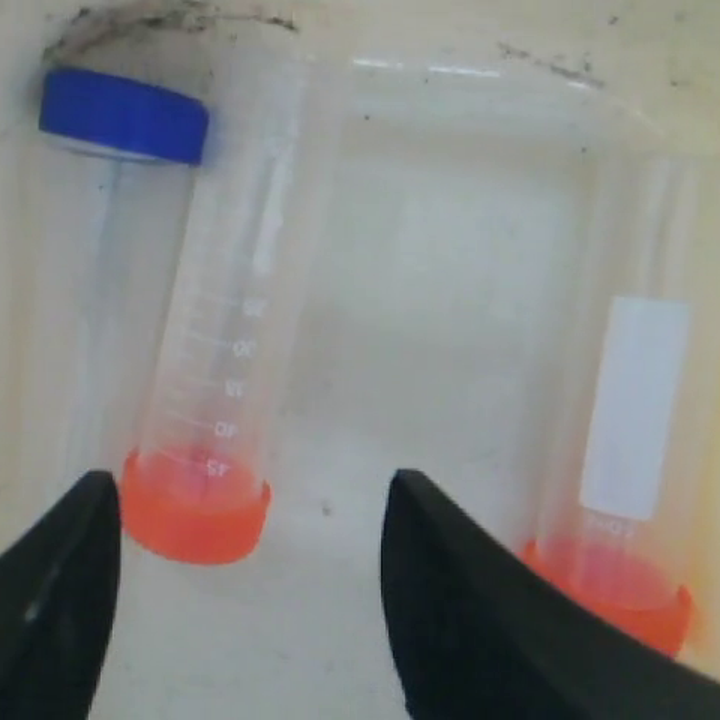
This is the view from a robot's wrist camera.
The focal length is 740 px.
[request] How about the orange-capped tube at pixel x=197, y=518, does it exceed 0.04 metres across?
[reply] no
[request] I need the length of the orange-capped tube at pixel x=197, y=518. (Unit: m)
[reply] 0.114
[request] Please estimate how far the blue-capped tube at pixel x=125, y=117 lies from the orange-capped tube at pixel x=197, y=518. (Unit: m)
[reply] 0.083
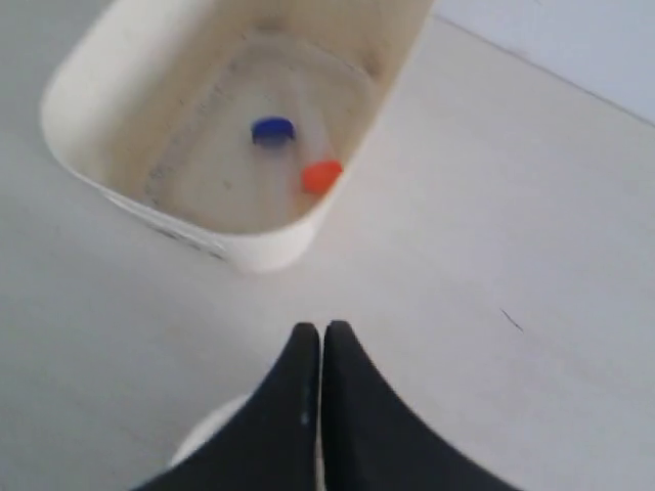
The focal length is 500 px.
[request] How about the blue cap at pixel x=273, y=129, does it exceed 0.04 metres across?
[reply] no
[request] I need the length of the blue cap at pixel x=273, y=129. (Unit: m)
[reply] 0.038
[request] Please estimate how far the blue cap at pixel x=273, y=129 lies from the orange-red cap at pixel x=319, y=174. (Unit: m)
[reply] 0.064
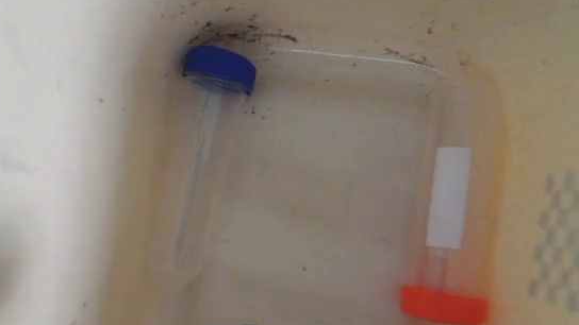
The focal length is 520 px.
[request] Please estimate how far the orange-capped tube at pixel x=447, y=306 lies from the blue-capped tube at pixel x=216, y=69. (Unit: m)
[reply] 0.144
